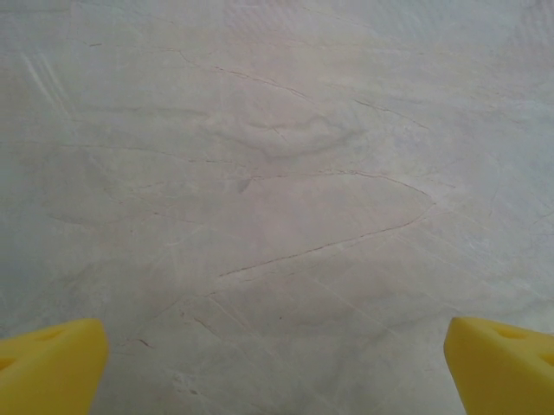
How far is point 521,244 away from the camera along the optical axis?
6.56 inches

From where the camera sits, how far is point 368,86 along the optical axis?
0.236m

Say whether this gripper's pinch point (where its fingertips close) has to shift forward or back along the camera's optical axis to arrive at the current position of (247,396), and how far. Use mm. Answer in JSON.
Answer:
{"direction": "forward", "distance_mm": 32}

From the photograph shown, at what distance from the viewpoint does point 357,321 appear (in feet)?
0.466

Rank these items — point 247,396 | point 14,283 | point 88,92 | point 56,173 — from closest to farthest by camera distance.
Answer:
point 247,396 < point 14,283 < point 56,173 < point 88,92

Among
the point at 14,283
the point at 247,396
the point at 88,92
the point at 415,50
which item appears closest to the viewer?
the point at 247,396

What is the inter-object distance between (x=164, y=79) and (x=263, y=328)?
0.182 m

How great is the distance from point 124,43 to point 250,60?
0.099 m

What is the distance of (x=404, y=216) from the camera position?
0.571ft

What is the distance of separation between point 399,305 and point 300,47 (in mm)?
206

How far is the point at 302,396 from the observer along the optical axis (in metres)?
0.125

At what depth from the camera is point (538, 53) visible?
270mm

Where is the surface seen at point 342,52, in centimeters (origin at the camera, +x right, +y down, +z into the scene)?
(5.4, -12.0, 26.0)

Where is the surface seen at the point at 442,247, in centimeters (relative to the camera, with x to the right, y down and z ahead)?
(8.3, 1.9, 16.4)

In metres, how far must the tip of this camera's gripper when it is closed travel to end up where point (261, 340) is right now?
0.048

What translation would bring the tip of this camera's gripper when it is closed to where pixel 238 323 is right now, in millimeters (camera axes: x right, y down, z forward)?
(-15, 12, 47)

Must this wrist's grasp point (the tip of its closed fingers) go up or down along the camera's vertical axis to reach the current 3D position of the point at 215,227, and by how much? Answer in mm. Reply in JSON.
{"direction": "up", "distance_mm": 26}

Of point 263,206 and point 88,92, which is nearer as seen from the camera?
point 263,206

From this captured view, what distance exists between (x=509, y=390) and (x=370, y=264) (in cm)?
8.8

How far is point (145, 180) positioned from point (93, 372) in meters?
0.112

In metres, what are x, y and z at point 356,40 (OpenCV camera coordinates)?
(0.068, -0.135, 0.271)

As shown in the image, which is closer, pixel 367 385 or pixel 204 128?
pixel 367 385

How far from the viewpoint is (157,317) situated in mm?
140

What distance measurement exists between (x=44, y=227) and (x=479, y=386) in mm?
182

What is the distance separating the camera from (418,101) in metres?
0.229

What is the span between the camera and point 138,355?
131 mm

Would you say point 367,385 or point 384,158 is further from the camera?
point 384,158
